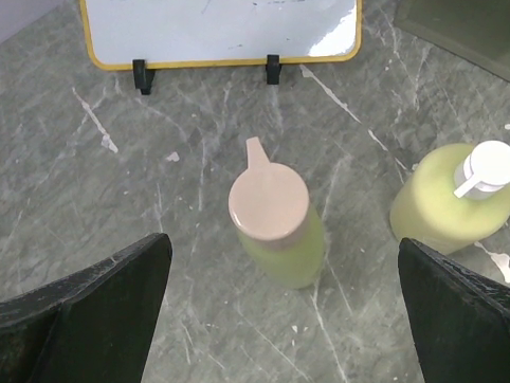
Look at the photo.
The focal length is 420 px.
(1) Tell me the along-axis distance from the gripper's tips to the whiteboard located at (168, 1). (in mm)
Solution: 355
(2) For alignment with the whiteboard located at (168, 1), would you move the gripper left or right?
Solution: left
